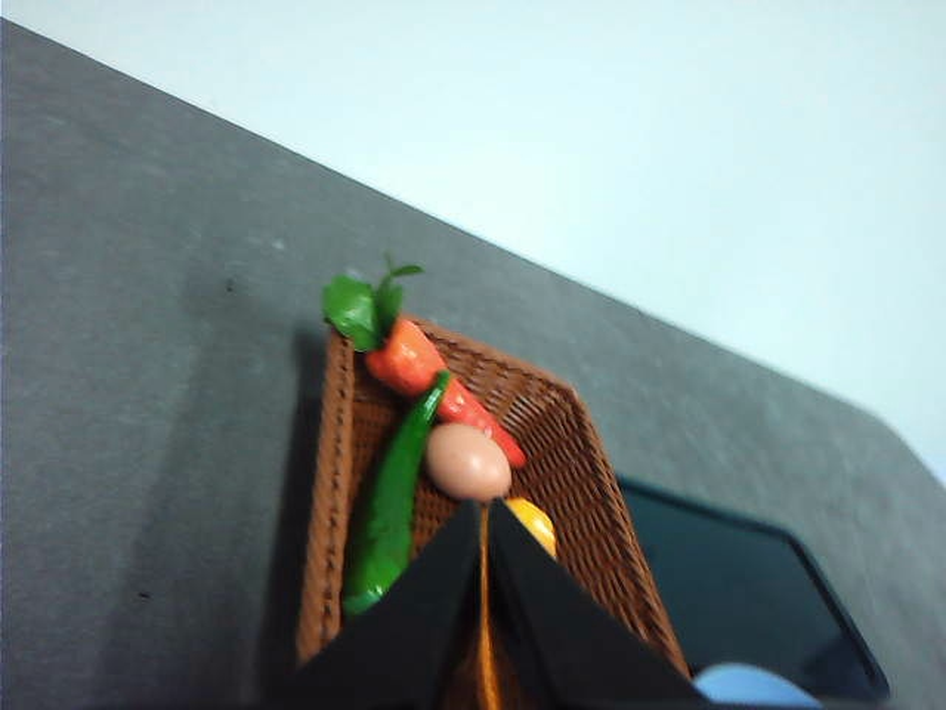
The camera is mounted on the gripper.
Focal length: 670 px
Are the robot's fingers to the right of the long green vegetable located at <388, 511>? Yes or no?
yes
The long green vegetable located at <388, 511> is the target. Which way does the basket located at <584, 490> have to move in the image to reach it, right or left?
left
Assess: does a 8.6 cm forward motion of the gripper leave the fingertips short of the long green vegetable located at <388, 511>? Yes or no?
yes
